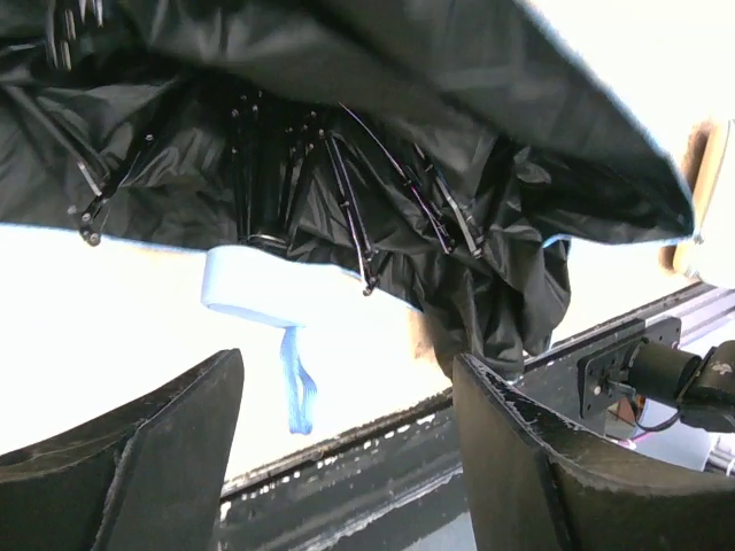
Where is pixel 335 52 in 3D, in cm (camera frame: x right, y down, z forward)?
(-1.1, -8.0, 17.7)

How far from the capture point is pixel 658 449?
66.8cm

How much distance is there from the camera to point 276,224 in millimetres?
276

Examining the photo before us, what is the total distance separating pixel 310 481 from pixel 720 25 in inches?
25.52

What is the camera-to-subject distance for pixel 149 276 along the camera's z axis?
26.8cm

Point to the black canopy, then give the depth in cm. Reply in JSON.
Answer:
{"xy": [223, 126], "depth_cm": 26.5}

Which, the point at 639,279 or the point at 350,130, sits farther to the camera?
the point at 639,279

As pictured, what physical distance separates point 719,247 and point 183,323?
2.054ft

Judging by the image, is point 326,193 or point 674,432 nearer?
point 326,193

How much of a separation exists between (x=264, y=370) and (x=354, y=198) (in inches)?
4.87

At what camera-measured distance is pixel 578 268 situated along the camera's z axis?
0.49 meters

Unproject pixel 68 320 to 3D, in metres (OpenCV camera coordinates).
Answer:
(-0.152, 0.023, 0.251)

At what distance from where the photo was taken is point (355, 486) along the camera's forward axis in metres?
0.37

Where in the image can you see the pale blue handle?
[263, 287]

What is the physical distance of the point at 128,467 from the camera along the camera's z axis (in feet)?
0.25

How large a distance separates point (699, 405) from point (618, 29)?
36.5 centimetres

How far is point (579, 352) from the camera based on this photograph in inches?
20.02

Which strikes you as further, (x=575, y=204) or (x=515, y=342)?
(x=515, y=342)

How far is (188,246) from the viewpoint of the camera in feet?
0.90
